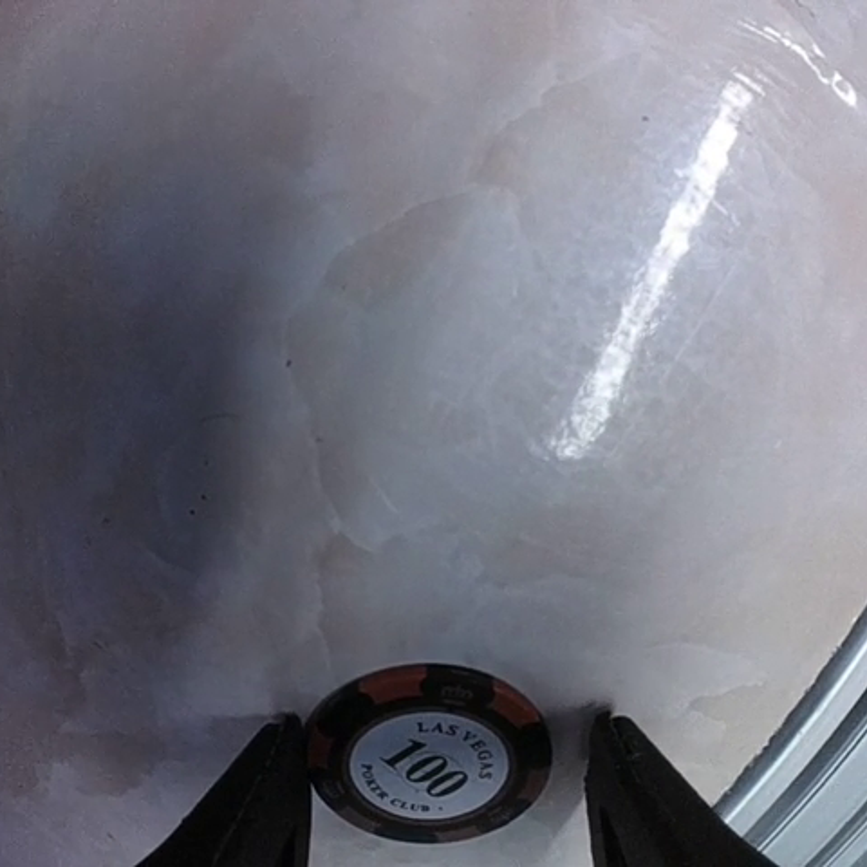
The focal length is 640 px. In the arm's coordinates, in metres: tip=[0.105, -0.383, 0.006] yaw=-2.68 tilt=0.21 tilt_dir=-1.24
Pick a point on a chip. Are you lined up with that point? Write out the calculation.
Chip: pixel (427, 754)
Where the gripper would land: (446, 750)
Offset right in the picture ≈ -0.003 m
Offset up in the picture ≈ 0.000 m
Picture right, in the arm's axes = (cos(yaw), sin(yaw)) = (cos(-2.68), sin(-2.68)) = (-0.895, -0.445)
Picture up, in the arm's axes = (-sin(yaw), cos(yaw)) = (0.445, -0.895)
Move = offset right × picture right + offset up × picture up = -0.003 × (-0.895, -0.445) + 0.000 × (0.445, -0.895) = (0.003, 0.001) m
Target = tip + move = (0.105, -0.383) + (0.003, 0.001) = (0.108, -0.382) m
Distance to move = √(0.003² + 0.001²) = 0.003 m
Lined up (within 0.02 m)? 0.003 < 0.02, so yes
